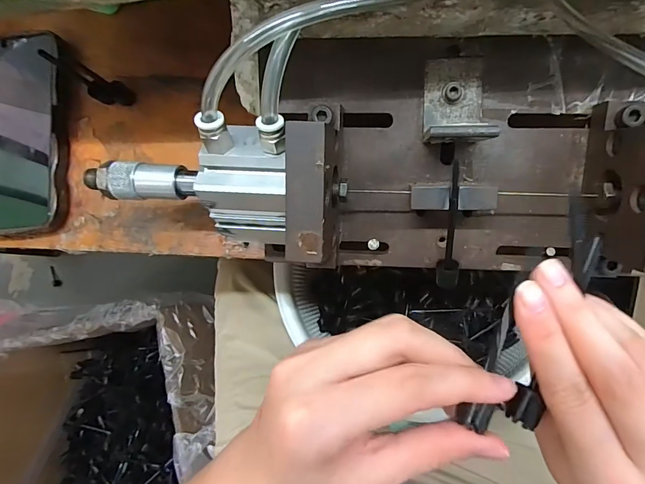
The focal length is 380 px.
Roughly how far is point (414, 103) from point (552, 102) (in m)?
0.084

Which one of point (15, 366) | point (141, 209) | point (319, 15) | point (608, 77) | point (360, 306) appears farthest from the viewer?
point (15, 366)

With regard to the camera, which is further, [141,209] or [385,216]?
[141,209]

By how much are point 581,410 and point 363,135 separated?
0.188 metres

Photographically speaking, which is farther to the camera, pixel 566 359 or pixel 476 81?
pixel 476 81

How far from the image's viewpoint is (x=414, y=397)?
5.31 inches

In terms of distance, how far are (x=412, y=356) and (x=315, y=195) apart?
0.089m

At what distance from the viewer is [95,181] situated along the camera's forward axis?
241 mm

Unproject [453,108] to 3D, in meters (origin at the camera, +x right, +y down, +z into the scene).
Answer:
(0.083, -0.083, 0.228)

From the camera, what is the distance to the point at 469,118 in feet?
0.746

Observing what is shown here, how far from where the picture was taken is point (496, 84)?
22.4 centimetres

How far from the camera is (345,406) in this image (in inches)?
5.34

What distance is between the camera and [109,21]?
33.5 cm

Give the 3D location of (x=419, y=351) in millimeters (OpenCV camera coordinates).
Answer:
(40, 44, 149)

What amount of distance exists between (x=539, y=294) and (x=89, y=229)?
0.329m

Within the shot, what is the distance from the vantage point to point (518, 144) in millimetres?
229

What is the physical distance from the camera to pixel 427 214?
0.816 feet

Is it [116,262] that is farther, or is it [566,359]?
[116,262]

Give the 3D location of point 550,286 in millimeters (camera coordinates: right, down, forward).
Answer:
(96, 19, 150)

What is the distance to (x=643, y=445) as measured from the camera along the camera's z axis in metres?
0.130

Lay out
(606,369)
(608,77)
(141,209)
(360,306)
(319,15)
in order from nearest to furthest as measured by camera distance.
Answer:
(606,369), (319,15), (608,77), (141,209), (360,306)

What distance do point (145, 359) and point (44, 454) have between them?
0.200 m

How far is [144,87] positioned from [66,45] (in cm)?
7.4
